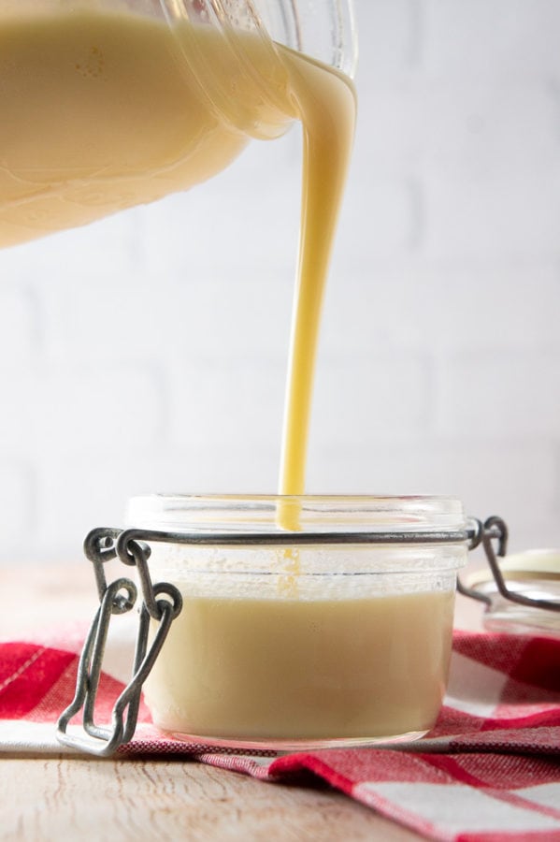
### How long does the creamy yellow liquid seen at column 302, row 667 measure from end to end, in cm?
8.5

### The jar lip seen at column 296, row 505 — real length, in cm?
9.7

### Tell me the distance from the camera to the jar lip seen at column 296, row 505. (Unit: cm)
52.3

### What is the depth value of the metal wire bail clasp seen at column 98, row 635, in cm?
50.8

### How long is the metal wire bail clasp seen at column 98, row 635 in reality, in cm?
6.0

